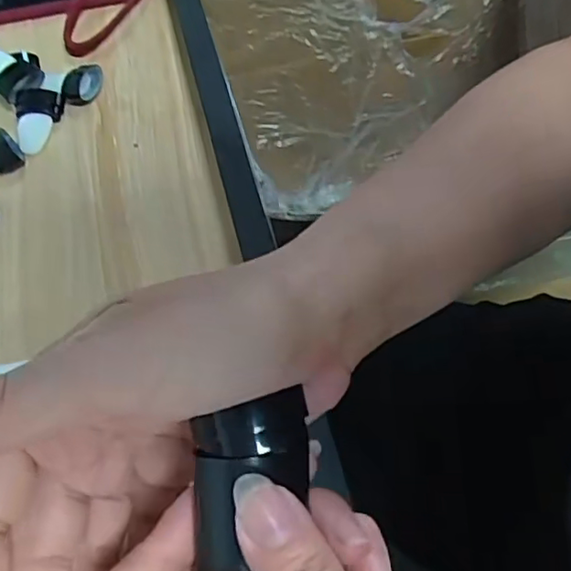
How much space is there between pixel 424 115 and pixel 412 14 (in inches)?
6.20

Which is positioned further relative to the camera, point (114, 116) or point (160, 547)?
point (114, 116)

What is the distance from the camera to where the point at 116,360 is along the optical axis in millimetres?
157

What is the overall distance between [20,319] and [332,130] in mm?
591

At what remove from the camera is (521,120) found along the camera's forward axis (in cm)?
26.7

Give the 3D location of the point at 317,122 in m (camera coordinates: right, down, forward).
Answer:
(0.045, -0.227, 0.849)

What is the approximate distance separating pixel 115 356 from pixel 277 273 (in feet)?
0.165

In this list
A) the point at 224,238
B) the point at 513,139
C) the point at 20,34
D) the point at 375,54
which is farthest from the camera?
the point at 375,54

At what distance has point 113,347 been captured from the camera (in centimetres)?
15.9

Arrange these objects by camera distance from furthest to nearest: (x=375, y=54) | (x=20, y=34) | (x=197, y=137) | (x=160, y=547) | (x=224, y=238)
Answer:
(x=375, y=54)
(x=20, y=34)
(x=197, y=137)
(x=224, y=238)
(x=160, y=547)

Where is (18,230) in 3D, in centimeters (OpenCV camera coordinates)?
(-17.6, -3.7, 40.7)

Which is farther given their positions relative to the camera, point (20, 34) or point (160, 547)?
point (20, 34)

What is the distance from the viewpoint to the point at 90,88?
470 millimetres

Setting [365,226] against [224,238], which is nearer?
[365,226]

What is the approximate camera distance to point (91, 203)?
419 mm

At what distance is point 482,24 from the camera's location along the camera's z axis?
2.666ft

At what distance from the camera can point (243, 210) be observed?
0.384 meters

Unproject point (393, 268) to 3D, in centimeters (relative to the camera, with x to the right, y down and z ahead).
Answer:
(3.6, -0.6, 20.3)

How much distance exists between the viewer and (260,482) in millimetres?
170

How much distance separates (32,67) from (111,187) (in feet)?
0.393

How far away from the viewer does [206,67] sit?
0.452 m

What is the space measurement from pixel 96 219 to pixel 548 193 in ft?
0.929

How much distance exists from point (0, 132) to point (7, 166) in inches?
1.11
